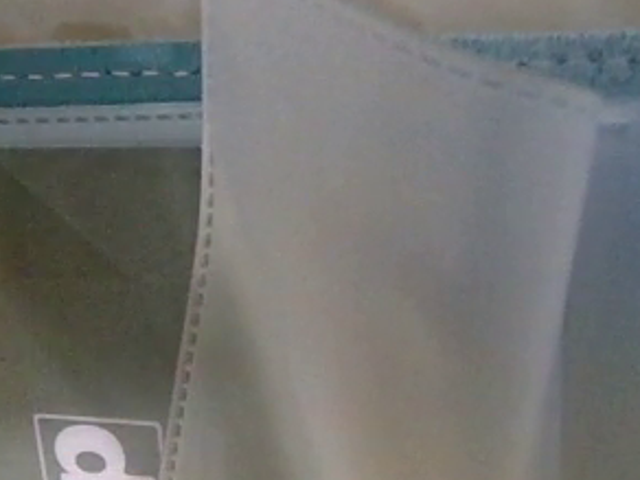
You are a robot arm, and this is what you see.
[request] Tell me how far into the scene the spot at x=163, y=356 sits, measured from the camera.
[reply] 8.8 cm
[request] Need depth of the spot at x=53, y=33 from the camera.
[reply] 9.4 cm
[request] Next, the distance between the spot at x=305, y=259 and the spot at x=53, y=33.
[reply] 3.9 cm
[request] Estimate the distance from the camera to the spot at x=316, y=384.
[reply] 7.7 cm
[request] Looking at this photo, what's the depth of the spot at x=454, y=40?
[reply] 7.8 cm
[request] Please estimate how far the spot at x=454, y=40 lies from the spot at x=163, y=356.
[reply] 4.2 cm
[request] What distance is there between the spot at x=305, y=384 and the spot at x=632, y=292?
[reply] 3.0 cm
